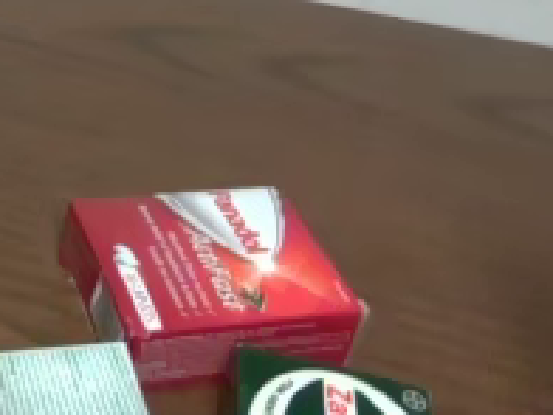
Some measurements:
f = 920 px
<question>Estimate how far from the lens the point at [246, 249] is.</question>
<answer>0.347 m, roughly.</answer>
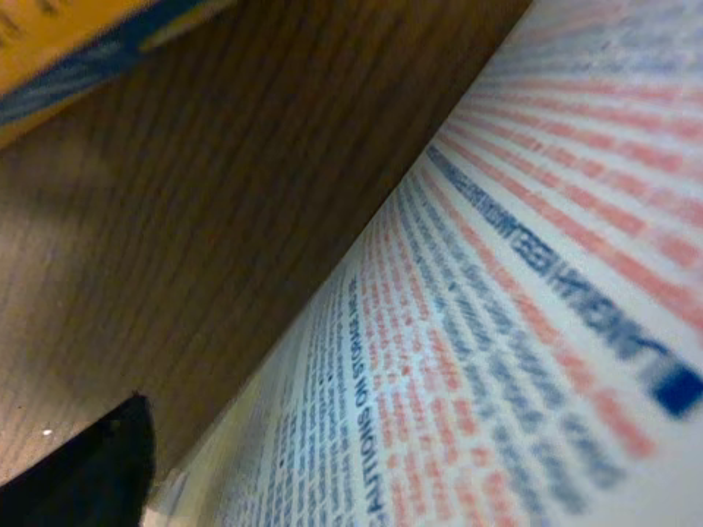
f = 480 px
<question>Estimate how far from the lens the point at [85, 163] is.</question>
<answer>0.107 m, roughly.</answer>
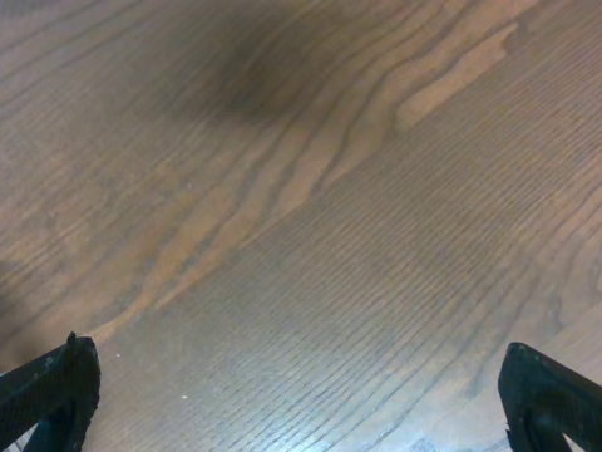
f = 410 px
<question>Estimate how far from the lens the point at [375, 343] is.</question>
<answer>0.285 m, roughly.</answer>
